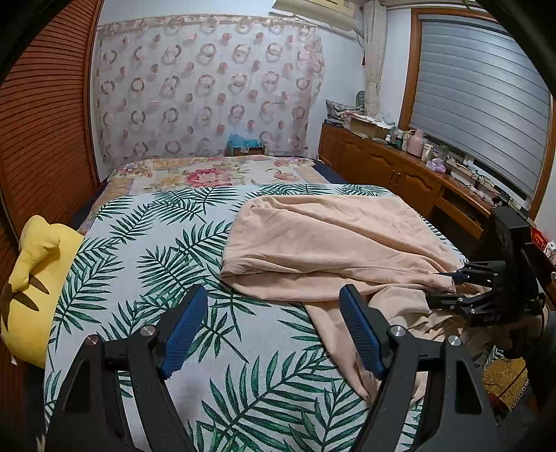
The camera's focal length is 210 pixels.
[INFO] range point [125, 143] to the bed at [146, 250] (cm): 187
